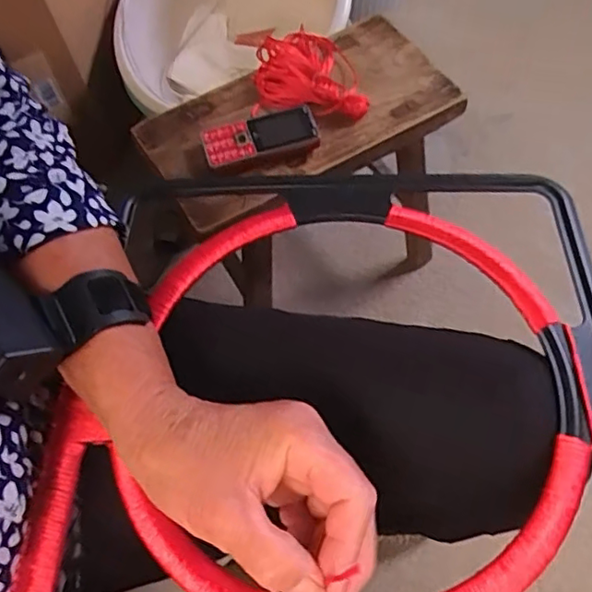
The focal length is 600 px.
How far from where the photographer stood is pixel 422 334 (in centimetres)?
39.7

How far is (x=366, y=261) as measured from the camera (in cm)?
101.3

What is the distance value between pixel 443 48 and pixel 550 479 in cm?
109.2

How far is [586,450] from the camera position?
0.326 meters

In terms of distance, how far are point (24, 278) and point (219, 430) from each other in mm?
137

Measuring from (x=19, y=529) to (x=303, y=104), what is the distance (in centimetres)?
56.3

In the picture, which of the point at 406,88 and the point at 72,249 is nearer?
the point at 72,249

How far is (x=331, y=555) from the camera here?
0.269 metres

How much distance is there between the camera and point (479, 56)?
1.181 m

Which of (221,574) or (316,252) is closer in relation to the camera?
(221,574)

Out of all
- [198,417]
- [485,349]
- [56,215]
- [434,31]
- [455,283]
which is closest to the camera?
[198,417]

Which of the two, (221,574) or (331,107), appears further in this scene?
(331,107)

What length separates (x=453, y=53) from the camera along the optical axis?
1.202 metres

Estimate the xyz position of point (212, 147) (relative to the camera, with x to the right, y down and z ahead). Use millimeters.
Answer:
(-95, -169, 682)

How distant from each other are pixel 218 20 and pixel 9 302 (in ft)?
3.120

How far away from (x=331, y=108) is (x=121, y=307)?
48.2 cm

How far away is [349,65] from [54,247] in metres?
0.566

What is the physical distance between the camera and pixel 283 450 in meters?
0.276

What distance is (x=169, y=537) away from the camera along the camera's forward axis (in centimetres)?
31.2

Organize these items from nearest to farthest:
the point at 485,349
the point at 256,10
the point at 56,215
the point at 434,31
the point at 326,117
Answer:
the point at 56,215
the point at 485,349
the point at 326,117
the point at 256,10
the point at 434,31

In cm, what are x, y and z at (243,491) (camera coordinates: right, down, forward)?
(-2.3, 8.8, 27.0)

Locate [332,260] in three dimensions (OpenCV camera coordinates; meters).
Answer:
(0.063, -0.061, 1.030)

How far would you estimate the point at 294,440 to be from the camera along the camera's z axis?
0.276 metres
